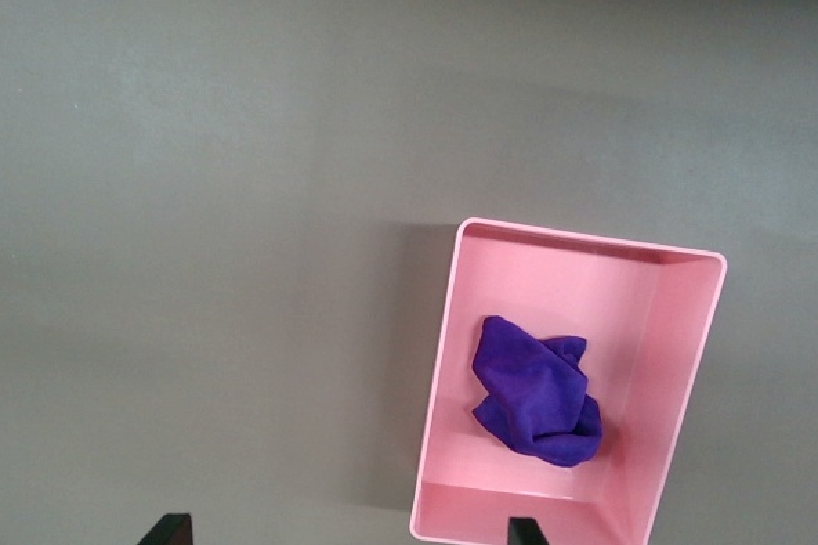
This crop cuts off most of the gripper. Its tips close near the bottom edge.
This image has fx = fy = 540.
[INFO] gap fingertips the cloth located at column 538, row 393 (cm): 43.0
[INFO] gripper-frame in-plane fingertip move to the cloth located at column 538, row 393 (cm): right by 16.8, down by 4.8
